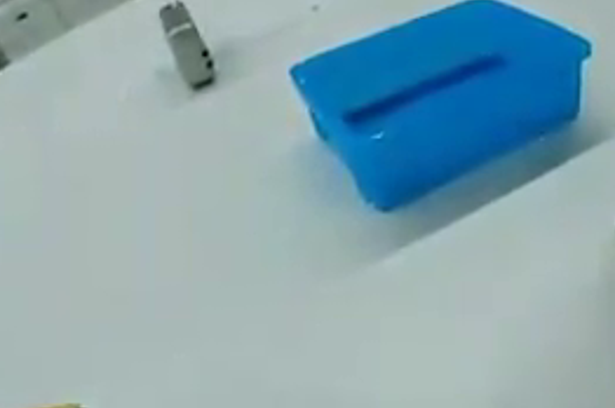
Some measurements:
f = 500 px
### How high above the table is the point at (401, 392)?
0 centimetres

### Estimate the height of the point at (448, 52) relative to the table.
2 centimetres

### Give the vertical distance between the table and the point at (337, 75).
4 centimetres

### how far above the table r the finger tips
8 centimetres

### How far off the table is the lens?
20 centimetres

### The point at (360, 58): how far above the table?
4 centimetres

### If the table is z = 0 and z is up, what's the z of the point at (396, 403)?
0 centimetres

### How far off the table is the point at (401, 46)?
4 centimetres

